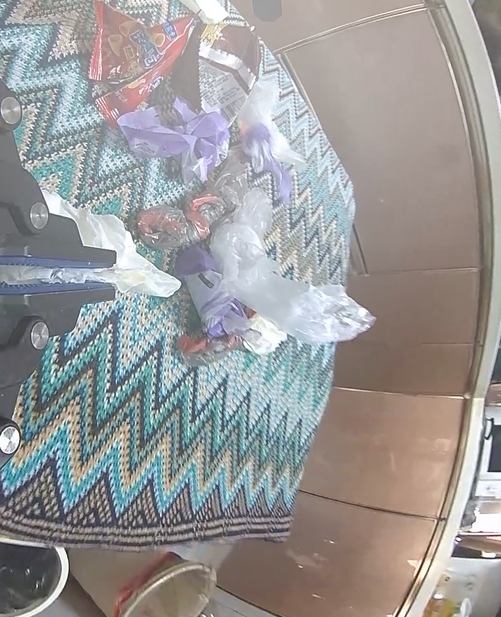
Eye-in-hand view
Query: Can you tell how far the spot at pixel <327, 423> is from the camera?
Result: 123.8 cm
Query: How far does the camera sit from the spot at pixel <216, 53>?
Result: 20.2 cm
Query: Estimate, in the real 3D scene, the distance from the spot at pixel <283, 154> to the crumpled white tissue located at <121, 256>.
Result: 26.7 cm
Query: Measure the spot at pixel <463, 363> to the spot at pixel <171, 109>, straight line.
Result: 108.0 cm
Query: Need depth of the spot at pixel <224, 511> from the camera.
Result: 30.8 cm
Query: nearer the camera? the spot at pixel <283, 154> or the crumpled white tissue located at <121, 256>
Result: the crumpled white tissue located at <121, 256>
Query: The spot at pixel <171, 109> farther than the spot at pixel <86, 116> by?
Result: 6.0 cm
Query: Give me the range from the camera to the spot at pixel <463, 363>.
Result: 92.2 cm
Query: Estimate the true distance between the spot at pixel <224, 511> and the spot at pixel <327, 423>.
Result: 101.4 cm
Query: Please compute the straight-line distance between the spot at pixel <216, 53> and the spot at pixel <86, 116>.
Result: 11.2 cm
